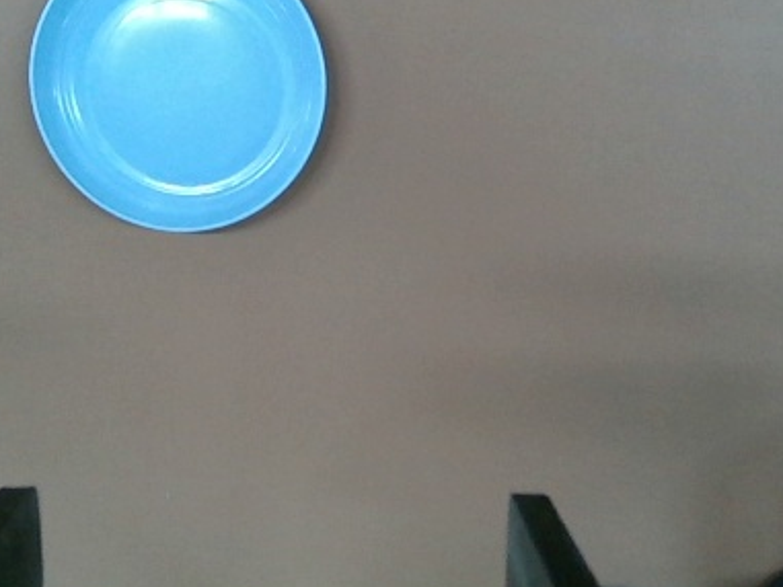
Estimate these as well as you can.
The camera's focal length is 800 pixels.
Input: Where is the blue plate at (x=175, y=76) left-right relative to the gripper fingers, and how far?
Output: Left: 0.094 m.
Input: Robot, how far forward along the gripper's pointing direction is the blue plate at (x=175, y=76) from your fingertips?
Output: About 0.397 m.
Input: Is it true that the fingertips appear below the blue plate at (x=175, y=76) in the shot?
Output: Yes.
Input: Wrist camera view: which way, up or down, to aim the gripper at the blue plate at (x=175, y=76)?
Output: Up.
